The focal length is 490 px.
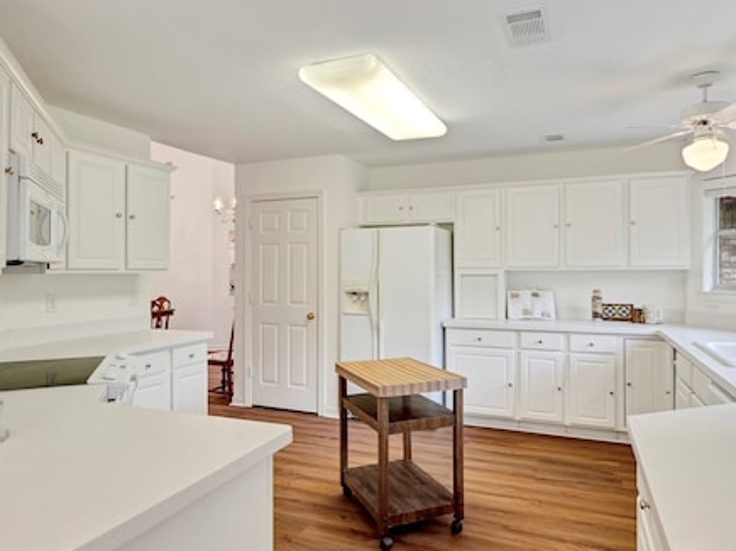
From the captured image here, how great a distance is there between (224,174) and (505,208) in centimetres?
521

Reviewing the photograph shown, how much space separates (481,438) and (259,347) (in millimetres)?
2244

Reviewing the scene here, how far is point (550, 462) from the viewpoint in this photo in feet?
11.6

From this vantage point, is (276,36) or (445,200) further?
(445,200)

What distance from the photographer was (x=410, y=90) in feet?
9.57

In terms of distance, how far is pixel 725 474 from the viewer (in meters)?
1.13

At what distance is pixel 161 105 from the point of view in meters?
3.24

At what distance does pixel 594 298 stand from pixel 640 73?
2.26 m

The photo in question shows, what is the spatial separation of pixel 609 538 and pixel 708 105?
2.35 m

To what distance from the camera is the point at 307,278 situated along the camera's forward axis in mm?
4667

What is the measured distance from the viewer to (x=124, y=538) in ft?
2.92

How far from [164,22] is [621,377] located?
3835 millimetres

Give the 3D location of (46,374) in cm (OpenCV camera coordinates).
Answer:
(-142, 44, 219)

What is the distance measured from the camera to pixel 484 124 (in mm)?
3646

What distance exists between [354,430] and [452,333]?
119cm

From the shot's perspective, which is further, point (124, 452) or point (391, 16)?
point (391, 16)

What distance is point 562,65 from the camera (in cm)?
259

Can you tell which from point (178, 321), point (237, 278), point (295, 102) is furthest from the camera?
point (178, 321)

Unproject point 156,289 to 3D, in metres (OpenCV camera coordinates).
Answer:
(-3.15, 0.21, 7.34)

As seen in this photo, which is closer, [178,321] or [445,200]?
[445,200]

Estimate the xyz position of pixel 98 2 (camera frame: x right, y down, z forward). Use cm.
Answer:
(-110, -112, 199)

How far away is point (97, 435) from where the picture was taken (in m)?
1.37

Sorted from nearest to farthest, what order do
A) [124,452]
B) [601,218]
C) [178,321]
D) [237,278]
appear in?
[124,452] → [601,218] → [237,278] → [178,321]
